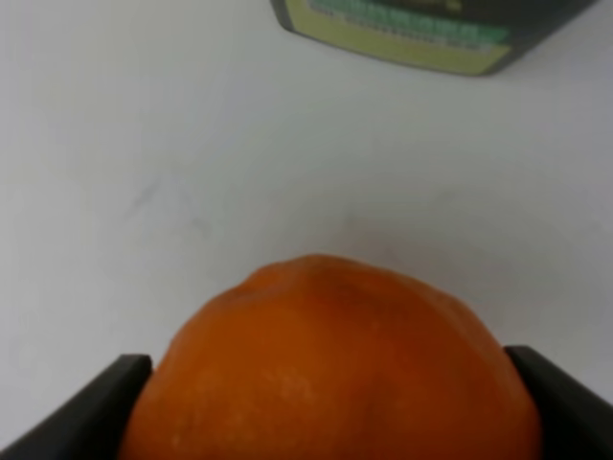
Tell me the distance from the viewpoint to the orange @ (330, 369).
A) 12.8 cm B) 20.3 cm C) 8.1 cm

C

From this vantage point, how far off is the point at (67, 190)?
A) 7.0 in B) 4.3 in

A

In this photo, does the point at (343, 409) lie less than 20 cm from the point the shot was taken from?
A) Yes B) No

A

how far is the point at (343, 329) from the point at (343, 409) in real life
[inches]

0.4 in

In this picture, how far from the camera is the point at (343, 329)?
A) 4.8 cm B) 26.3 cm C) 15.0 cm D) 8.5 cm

D

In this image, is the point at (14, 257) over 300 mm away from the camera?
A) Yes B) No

B

